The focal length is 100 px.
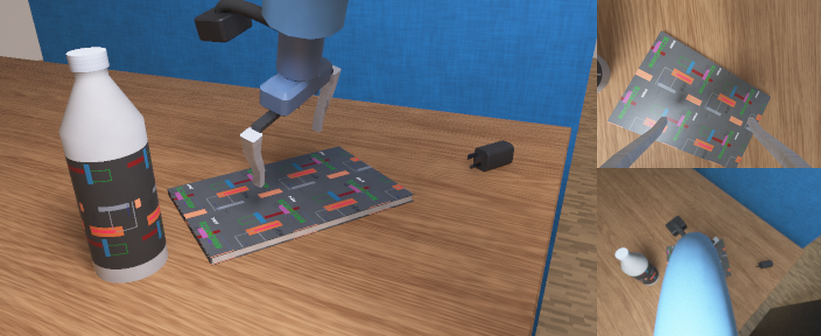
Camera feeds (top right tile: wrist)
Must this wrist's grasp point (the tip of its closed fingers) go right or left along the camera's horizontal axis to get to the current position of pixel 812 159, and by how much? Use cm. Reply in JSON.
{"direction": "right", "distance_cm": 25.5}

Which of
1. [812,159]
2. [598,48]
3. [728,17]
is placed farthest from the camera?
[812,159]

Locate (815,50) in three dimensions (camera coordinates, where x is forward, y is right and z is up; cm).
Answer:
(23.8, 25.2, 8.0)

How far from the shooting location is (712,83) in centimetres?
18.2

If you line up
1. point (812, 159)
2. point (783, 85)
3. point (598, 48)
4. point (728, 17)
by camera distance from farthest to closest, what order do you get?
point (812, 159) → point (783, 85) → point (728, 17) → point (598, 48)

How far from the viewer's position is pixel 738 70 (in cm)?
20.0

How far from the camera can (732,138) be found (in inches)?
7.59

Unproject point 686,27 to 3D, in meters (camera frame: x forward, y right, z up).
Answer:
(0.178, -0.040, 0.100)

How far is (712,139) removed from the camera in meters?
0.185

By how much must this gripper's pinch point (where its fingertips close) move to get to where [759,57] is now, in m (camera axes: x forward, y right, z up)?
(0.075, 0.106, 0.104)

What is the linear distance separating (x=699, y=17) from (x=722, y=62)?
90 mm

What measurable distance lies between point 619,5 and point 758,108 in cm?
29.8

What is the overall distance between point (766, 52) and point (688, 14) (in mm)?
171

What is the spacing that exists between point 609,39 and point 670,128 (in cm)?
16.9

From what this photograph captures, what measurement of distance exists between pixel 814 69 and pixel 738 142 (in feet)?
0.810

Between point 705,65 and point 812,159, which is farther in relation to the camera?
point 812,159

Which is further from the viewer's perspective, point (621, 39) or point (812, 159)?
point (812, 159)

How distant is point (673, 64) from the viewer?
0.549ft

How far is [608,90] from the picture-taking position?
15.8cm

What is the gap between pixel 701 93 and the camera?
0.178 meters

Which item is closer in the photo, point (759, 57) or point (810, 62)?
point (759, 57)

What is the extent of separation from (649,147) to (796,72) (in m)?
0.334

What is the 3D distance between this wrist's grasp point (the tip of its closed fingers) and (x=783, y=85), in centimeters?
19.4

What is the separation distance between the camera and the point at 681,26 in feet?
0.580

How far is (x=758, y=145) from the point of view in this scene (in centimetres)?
21.5

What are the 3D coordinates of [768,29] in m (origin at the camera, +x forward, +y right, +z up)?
(0.211, 0.124, 0.113)
